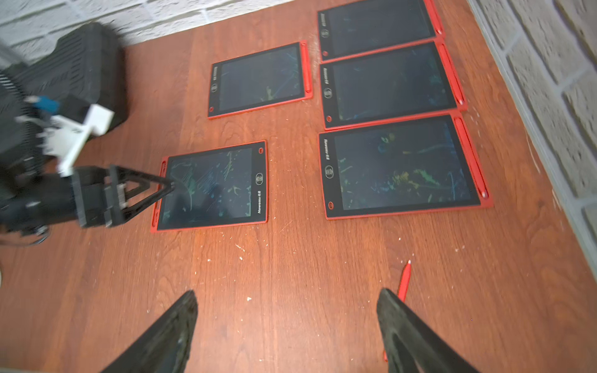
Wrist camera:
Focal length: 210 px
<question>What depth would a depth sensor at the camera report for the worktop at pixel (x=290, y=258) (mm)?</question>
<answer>313 mm</answer>
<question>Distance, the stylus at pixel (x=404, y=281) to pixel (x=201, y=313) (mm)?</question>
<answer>291 mm</answer>
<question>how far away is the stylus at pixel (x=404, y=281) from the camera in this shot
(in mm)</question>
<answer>275 mm</answer>
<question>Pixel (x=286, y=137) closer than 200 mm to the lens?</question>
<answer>no</answer>
